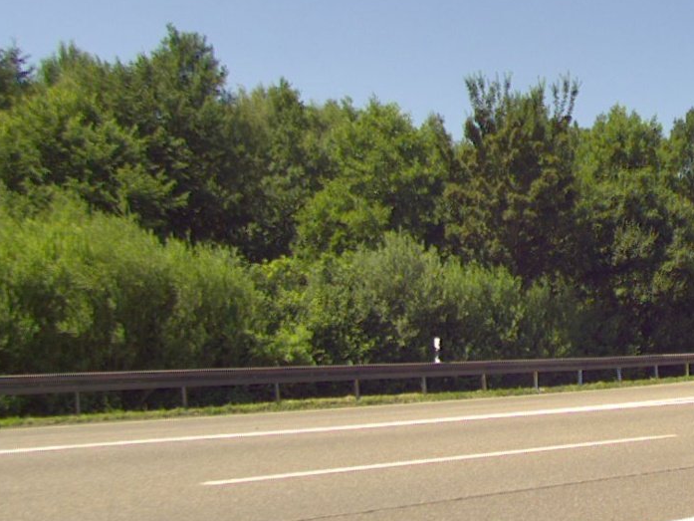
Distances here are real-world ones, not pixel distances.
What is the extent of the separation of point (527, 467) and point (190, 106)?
122 feet

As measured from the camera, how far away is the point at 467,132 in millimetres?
33375

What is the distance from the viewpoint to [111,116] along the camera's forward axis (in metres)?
41.8

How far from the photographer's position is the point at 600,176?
141 feet

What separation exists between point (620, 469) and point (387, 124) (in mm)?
27490

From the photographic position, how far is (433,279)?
30517 millimetres

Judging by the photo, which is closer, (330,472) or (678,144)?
(330,472)

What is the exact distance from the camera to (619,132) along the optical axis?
42245 mm

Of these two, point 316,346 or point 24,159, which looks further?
point 24,159

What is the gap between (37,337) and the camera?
77.9 feet

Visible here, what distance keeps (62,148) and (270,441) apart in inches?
1158

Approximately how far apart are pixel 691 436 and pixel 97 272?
51.6 ft

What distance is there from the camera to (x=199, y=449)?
1162 cm

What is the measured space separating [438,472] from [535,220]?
27.1 meters

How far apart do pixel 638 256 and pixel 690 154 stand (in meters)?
10.2

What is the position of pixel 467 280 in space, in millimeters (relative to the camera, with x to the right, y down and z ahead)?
(3913, 608, 31804)

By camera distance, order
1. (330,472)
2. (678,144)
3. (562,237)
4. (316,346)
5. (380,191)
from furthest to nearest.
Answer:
(678,144) > (562,237) > (380,191) > (316,346) > (330,472)

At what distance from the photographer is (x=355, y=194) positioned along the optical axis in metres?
36.9

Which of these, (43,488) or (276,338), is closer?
(43,488)

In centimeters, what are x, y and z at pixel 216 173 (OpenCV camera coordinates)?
(-534, -353, 4422)

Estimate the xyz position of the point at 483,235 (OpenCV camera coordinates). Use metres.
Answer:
(4.72, -0.85, 33.78)

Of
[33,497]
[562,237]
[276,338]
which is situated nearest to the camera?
[33,497]

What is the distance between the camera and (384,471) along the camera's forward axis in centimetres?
939
